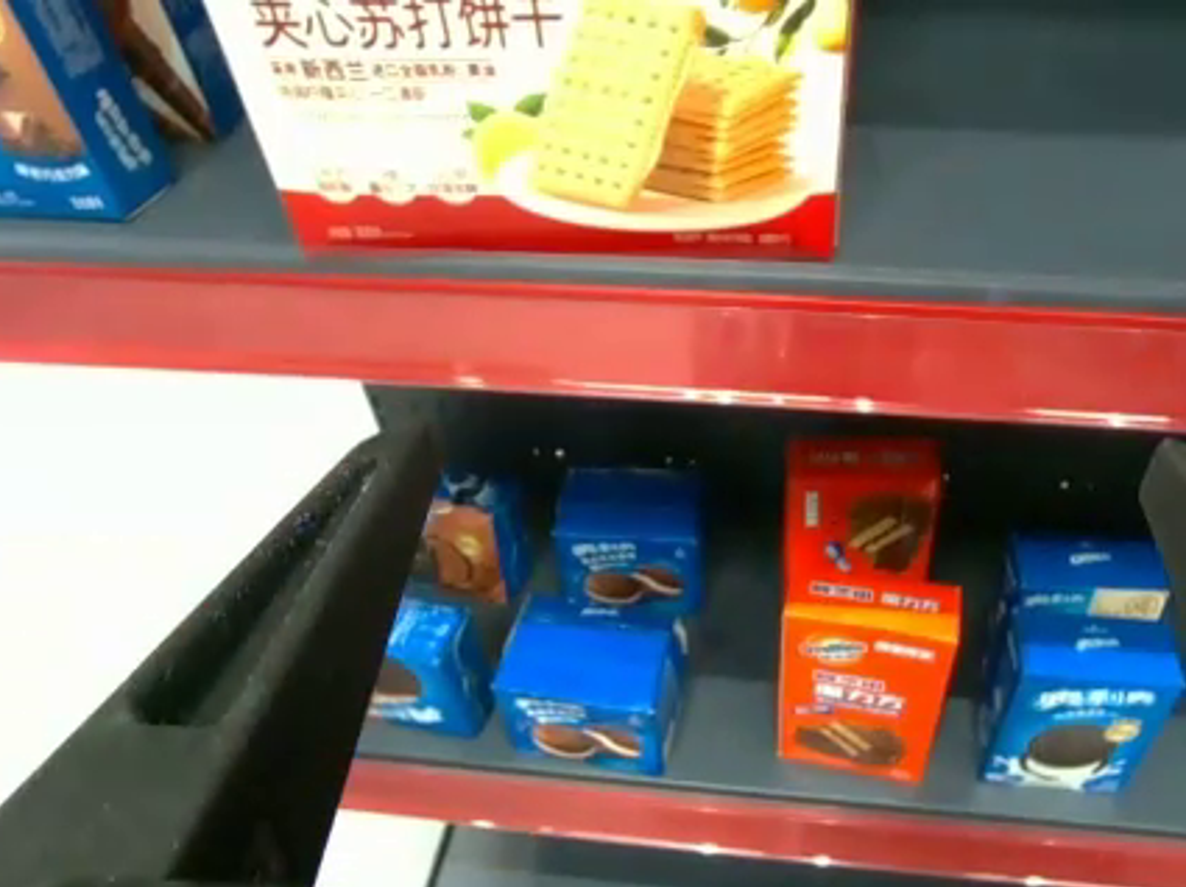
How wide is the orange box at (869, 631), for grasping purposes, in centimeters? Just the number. 11
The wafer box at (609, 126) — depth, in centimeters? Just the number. 31
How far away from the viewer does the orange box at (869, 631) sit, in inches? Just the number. 24
